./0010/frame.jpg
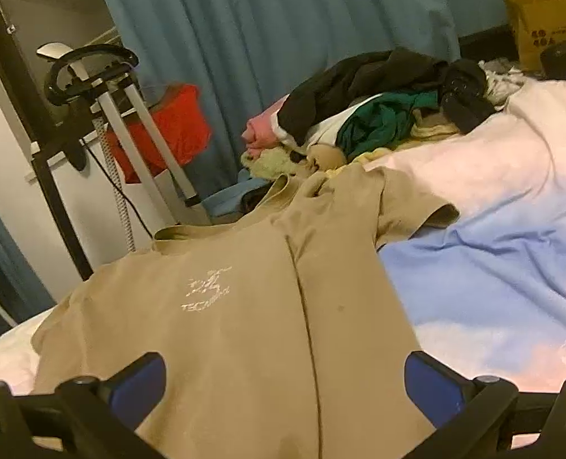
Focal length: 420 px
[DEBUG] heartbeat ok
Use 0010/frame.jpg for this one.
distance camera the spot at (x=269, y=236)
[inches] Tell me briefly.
Looks like 17.6 inches.
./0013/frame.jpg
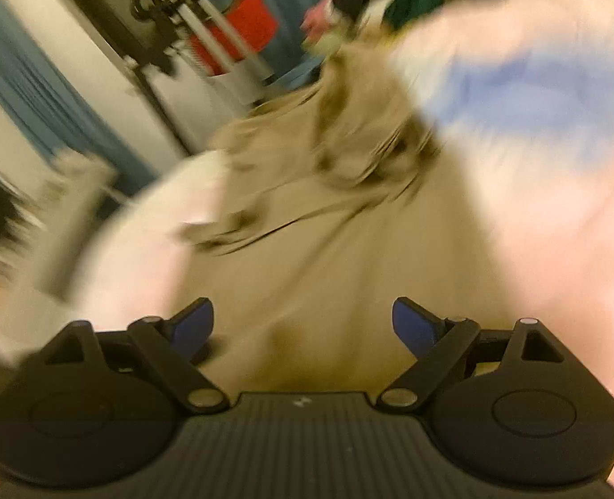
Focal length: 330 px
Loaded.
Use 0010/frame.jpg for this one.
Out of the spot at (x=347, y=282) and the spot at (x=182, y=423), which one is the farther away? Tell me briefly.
The spot at (x=347, y=282) is the more distant one.
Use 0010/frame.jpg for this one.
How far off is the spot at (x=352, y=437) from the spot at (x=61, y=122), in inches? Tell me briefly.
Roughly 69.5 inches in a straight line.
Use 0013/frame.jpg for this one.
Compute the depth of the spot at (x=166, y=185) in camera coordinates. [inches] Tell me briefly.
Its depth is about 20.7 inches.
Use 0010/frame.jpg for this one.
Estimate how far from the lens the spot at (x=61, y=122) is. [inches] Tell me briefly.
62.0 inches or so.
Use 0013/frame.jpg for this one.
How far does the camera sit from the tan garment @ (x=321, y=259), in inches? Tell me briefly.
9.3 inches.
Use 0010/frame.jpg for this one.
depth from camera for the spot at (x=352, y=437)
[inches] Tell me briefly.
I'd say 8.9 inches.
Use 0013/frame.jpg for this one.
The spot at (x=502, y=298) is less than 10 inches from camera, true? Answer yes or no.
yes
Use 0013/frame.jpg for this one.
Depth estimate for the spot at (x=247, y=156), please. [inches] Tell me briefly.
The camera is 13.8 inches from the spot at (x=247, y=156).
